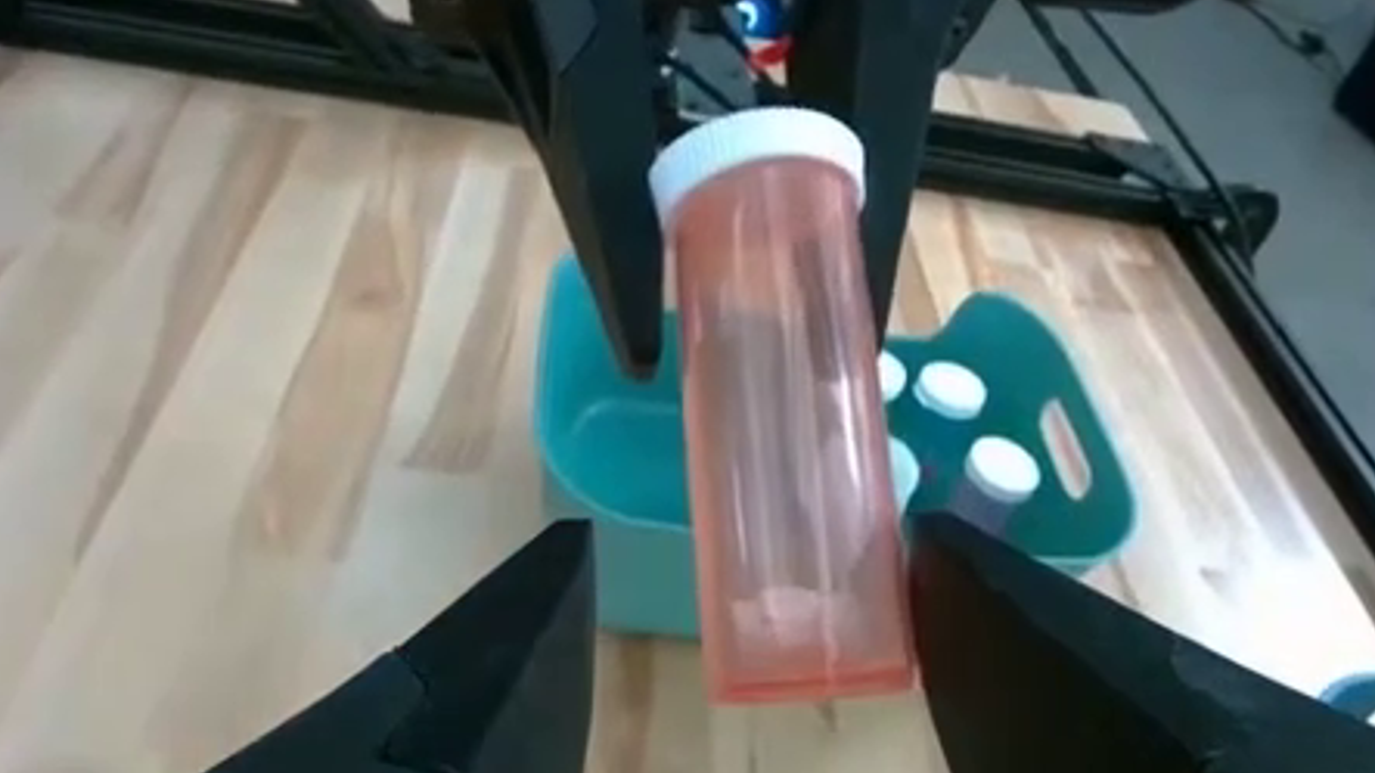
Which side edge of the image is the cap seen at (1004, 470) not nearer to than the orange-tinted bottle seen at (755, 184), right or left?
=> Left.
Is the cap seen at (1004, 470) farther from the left or right edge of the photo?
=> Left.
If the picture were flipped upside down, would the cap seen at (1004, 470) be above the orange-tinted bottle seen at (755, 184)?
=> Yes.
Is the sign of range_to(the cap seen at (1004, 470)) minus range_to(the orange-tinted bottle seen at (755, 184)) negative or positive?
=> Positive.
